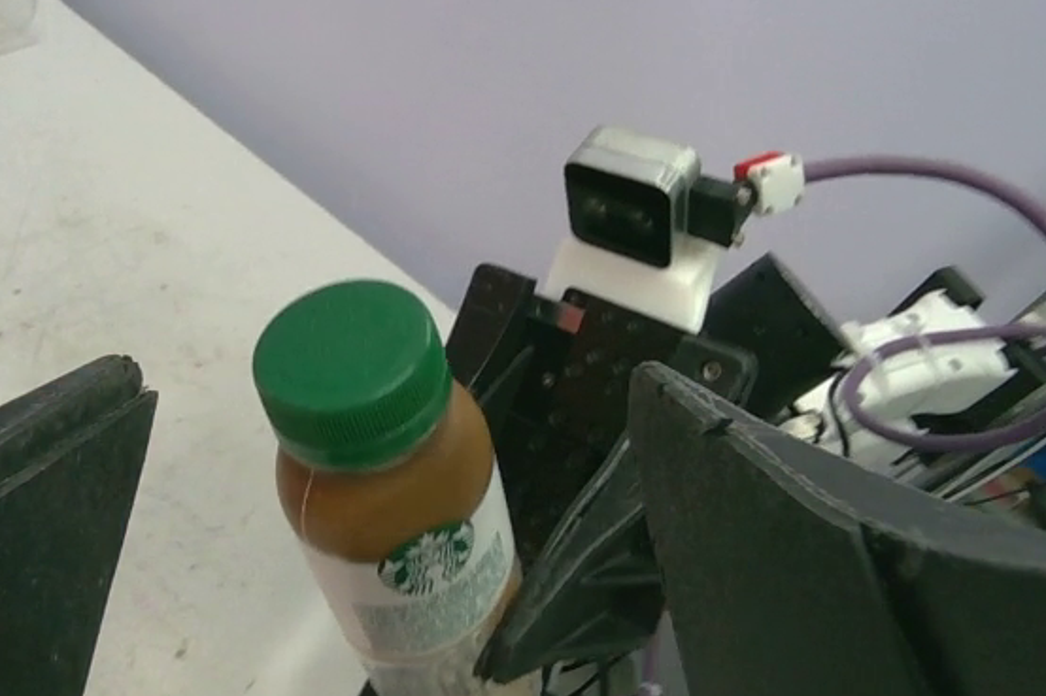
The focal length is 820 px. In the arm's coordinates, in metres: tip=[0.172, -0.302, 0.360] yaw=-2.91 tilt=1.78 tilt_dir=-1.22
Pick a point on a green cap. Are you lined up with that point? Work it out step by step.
Green cap: pixel (352, 364)
Where the gripper would land, going straight down: (355, 410)
Offset right in the picture ≈ -0.003 m
Offset up in the picture ≈ 0.010 m
Picture right, in the arm's axes = (cos(yaw), sin(yaw)) = (cos(-2.91), sin(-2.91)) = (-0.973, -0.230)
Picture up, in the arm's axes = (-sin(yaw), cos(yaw)) = (0.230, -0.973)
Move = offset right × picture right + offset up × picture up = -0.003 × (-0.973, -0.230) + 0.010 × (0.230, -0.973) = (0.005, -0.009) m
New position = tip + move = (0.172, -0.302) + (0.005, -0.009) = (0.177, -0.311) m
Distance to move = √(0.005² + (-0.009)²) = 0.010 m
Lined up (within 0.02 m)? 0.010 < 0.02, so yes
